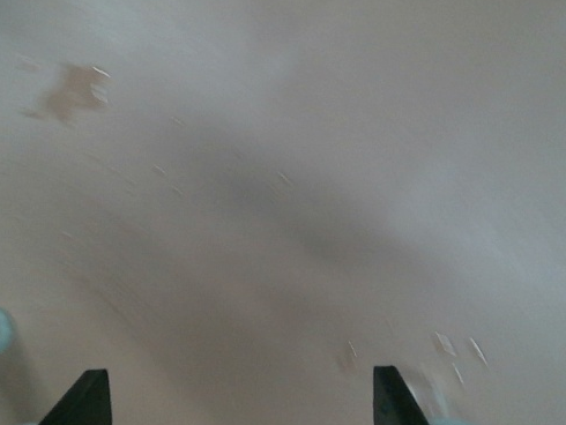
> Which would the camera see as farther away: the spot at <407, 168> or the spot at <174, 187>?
the spot at <174, 187>
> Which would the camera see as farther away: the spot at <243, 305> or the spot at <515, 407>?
the spot at <243, 305>
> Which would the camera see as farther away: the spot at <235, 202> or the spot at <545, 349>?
the spot at <235, 202>
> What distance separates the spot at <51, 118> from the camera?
0.663 meters
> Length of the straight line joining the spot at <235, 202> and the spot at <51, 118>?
0.329 meters
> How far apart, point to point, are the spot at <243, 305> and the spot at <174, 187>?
0.181 meters
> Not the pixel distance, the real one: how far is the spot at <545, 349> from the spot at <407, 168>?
0.237 meters
